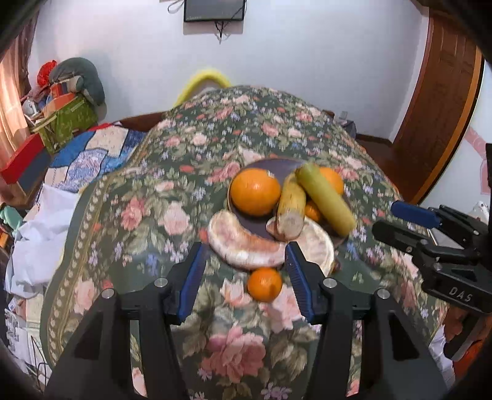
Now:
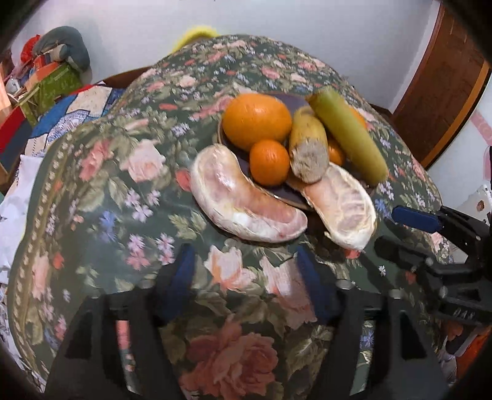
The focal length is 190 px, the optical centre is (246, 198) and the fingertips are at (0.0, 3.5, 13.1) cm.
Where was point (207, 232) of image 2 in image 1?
[221, 270]
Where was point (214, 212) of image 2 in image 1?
[225, 253]
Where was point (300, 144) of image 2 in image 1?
[283, 212]
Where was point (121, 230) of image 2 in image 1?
[162, 268]
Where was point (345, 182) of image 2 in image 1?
[316, 236]
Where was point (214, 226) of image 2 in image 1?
[225, 263]
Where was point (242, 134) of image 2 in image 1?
[244, 203]
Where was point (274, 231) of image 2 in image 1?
[266, 259]
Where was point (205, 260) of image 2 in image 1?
[220, 288]
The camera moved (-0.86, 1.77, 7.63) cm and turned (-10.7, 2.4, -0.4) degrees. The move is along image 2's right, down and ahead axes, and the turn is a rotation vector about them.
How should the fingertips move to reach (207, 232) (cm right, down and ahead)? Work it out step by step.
In image 1: (221, 270)
Lens distortion: small
Without the rotation = (221, 270) rotated by (10.7, -2.4, 0.4) degrees = (214, 232)
Disparity in x = 214 − 207 = 7 px, too small to triangulate
Depth ≈ 13.8 cm
Right of the camera = (x − centre x) × depth ÷ focal length = (207 − 246) × 13.8 ÷ 190 = -2.8 cm
Down from the camera = (y − centre y) × depth ÷ focal length = (232 − 198) × 13.8 ÷ 190 = 2.5 cm
From the fingertips = (right, down, depth) − fingertips = (-2.8, 2.5, 13.8) − (0.0, 3.5, 13.1) = (-2.8, -1.0, 0.7) cm
Between the fingers? maybe
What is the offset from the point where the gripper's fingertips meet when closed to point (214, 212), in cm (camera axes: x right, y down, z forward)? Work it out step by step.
In image 1: (225, 253)
Lens distortion: small
Without the rotation = (225, 253) rotated by (10.7, -2.4, 0.4) degrees = (218, 216)
Disparity in x = 218 − 214 = 4 px, too small to triangulate
Depth ≈ 12.9 cm
Right of the camera = (x − centre x) × depth ÷ focal length = (214 − 246) × 12.9 ÷ 190 = -2.2 cm
Down from the camera = (y − centre y) × depth ÷ focal length = (212 − 198) × 12.9 ÷ 190 = 1.0 cm
From the fingertips = (right, down, depth) − fingertips = (-2.2, 1.0, 12.9) − (0.0, 3.5, 13.1) = (-2.2, -2.5, -0.2) cm
Between the fingers? no
